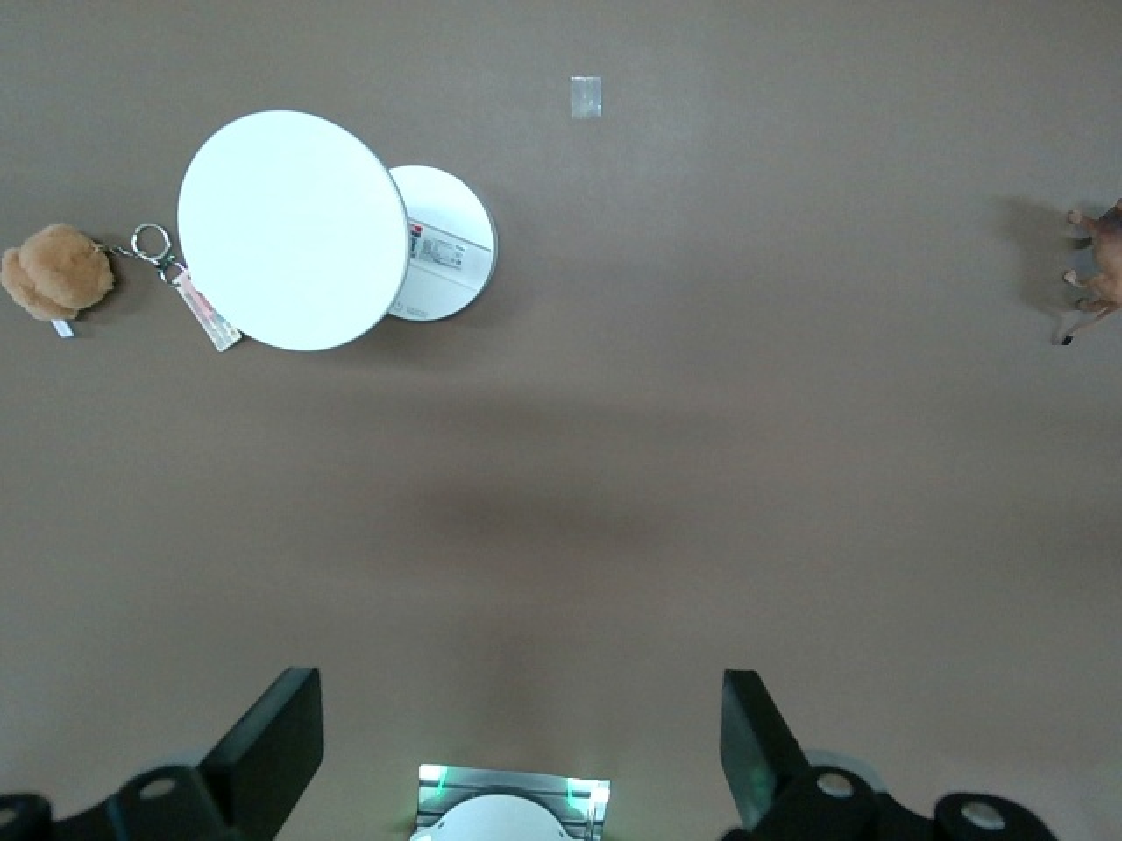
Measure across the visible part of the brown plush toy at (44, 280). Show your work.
Real size ≈ 7.3 cm
Opposite edges: (16, 299), (97, 247)
Size in the image = √((97 − 16)² + (299 − 247)²) = 96 px
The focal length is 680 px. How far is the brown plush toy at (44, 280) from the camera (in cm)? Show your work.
Depth = focal length × real size / size in the image = 680 × 7.3 / 96 = 51.7 cm
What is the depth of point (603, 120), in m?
0.534
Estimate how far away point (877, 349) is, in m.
0.586
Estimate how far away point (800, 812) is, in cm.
9.8
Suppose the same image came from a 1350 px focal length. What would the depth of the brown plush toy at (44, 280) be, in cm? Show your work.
Depth = focal length × real size / size in the image = 1350 × 7.3 / 96 = 102.7 cm
